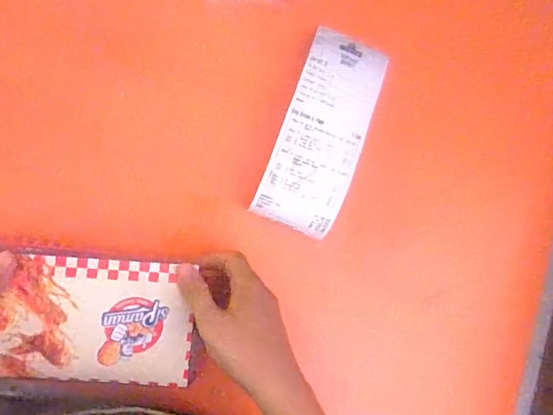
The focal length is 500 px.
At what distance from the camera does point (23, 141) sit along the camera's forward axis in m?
0.553

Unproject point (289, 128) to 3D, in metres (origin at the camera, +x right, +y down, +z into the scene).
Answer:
(0.012, -0.074, 0.471)

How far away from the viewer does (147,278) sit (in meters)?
0.417

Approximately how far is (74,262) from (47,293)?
0.108ft

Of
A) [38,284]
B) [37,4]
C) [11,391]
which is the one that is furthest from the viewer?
[37,4]

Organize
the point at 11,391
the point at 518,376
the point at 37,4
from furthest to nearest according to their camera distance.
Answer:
1. the point at 518,376
2. the point at 37,4
3. the point at 11,391

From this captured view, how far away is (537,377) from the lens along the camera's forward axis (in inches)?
21.59

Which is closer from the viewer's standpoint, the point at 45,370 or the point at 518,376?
the point at 45,370

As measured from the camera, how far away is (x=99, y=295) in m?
0.407

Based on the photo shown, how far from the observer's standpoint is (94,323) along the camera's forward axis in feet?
1.335

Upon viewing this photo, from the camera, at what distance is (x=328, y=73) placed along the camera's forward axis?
0.487 meters

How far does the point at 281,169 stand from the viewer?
1.522ft

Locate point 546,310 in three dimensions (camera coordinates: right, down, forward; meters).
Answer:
(0.295, 0.113, 0.556)

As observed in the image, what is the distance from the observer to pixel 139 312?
417 millimetres

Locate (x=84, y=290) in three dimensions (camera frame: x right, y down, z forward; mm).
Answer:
(-159, 68, 403)

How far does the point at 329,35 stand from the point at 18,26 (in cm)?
32.4

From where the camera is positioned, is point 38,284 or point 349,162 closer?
point 38,284

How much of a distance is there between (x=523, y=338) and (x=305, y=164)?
33.4 cm

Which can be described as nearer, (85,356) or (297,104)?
(85,356)

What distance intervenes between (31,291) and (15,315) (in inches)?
0.91

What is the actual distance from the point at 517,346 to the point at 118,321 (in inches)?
17.61

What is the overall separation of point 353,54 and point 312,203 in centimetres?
15.8

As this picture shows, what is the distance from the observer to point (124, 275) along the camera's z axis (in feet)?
1.349
